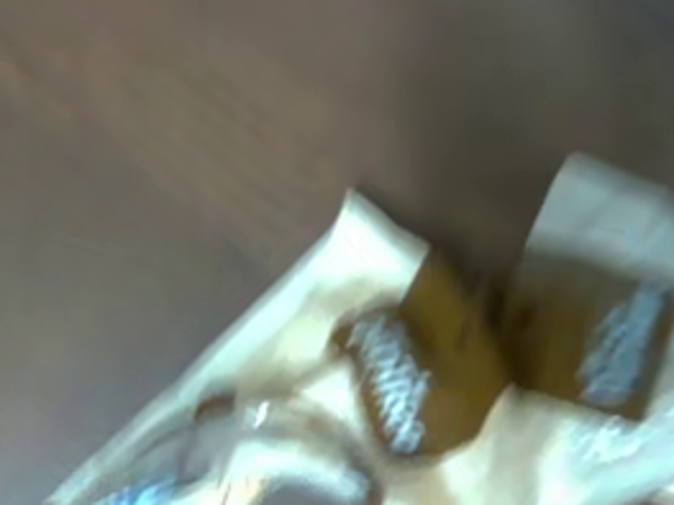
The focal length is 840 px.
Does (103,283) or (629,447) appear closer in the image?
(629,447)

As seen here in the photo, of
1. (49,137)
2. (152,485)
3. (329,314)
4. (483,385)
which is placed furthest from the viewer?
(49,137)

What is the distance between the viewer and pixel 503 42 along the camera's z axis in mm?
396

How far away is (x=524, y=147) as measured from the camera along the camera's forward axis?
385 millimetres

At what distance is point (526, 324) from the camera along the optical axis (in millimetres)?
344

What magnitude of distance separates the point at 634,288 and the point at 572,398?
5.4 cm

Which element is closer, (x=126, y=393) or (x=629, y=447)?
(x=629, y=447)

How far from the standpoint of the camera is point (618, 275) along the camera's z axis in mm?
348

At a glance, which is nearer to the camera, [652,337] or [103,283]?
[652,337]

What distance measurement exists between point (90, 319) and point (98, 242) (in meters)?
0.04

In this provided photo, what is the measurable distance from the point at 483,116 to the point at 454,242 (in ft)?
0.20

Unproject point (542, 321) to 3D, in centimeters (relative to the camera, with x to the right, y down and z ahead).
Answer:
(8.2, 2.7, 34.3)

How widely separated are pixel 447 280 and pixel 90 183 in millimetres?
168

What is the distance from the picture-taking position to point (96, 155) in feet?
1.25

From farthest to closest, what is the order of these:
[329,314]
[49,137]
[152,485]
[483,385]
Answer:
[49,137] → [329,314] → [483,385] → [152,485]

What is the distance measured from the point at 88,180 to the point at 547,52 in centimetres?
22.4

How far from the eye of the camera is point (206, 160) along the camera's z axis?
1.248ft

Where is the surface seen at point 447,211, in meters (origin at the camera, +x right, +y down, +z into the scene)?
(0.049, -0.019, 0.378)

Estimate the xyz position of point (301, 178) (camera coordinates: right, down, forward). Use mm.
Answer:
(-17, -34, 380)

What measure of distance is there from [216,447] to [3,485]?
11.2 centimetres

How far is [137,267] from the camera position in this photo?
36.9 cm

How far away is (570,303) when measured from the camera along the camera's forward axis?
343 mm

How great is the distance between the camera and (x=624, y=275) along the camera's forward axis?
0.35 m
